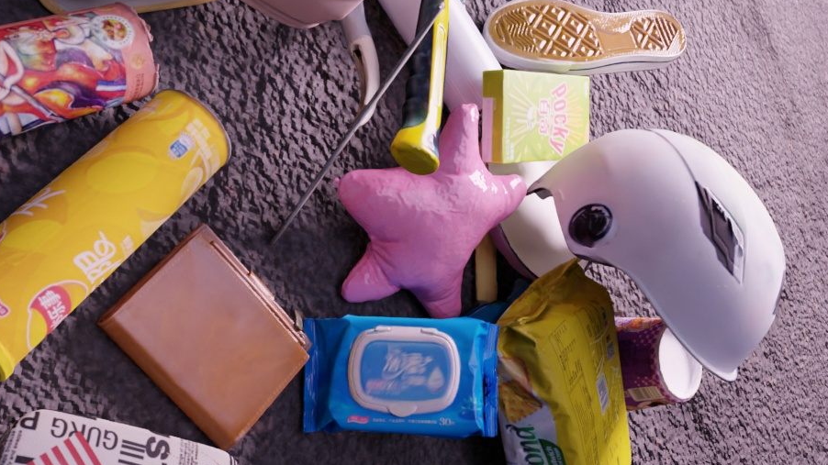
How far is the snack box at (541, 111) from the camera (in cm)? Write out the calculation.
Edges: (481, 116), (589, 116)
Real size ~ 10.4 cm
Size in the image = 589 - 481 = 108 px
Focal length ~ 840 px
Distance from the camera = focal length * real size / size in the image = 840 * 10.4 / 108 = 80.9 cm
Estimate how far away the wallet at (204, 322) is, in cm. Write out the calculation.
Edges: (147, 273), (273, 402)
Real size ~ 13.1 cm
Size in the image = sqrt((273 - 147)**2 + (402 - 273)**2) = 180 px
Distance from the camera = focal length * real size / size in the image = 840 * 13.1 / 180 = 61.1 cm
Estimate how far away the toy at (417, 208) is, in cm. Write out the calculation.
Edges: (460, 105), (459, 316)
Real size ~ 17.9 cm
Size in the image = sqrt((460 - 459)**2 + (316 - 105)**2) = 211 px
Distance from the camera = focal length * real size / size in the image = 840 * 17.9 / 211 = 71.3 cm
